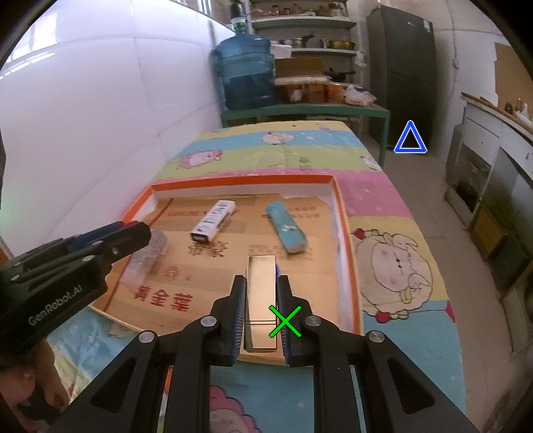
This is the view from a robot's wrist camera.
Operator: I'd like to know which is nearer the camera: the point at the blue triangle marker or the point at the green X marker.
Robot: The point at the green X marker.
